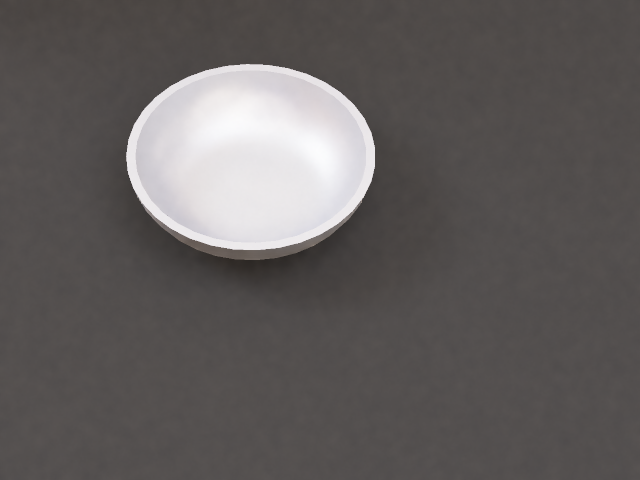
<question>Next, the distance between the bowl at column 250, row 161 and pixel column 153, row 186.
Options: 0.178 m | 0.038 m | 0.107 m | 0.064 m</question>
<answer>0.038 m</answer>
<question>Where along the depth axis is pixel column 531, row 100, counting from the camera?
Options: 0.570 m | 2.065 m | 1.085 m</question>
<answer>0.570 m</answer>
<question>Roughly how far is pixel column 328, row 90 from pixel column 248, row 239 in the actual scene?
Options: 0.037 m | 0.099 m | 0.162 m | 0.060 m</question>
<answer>0.060 m</answer>
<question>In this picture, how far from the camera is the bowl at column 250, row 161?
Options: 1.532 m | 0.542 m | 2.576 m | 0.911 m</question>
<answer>0.542 m</answer>
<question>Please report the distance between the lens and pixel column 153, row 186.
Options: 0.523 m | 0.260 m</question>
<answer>0.523 m</answer>
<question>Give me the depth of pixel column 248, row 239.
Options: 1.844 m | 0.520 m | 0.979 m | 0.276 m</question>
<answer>0.520 m</answer>
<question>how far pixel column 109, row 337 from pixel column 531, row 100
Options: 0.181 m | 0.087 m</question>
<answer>0.181 m</answer>
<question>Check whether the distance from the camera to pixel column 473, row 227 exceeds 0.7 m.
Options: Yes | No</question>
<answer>No</answer>
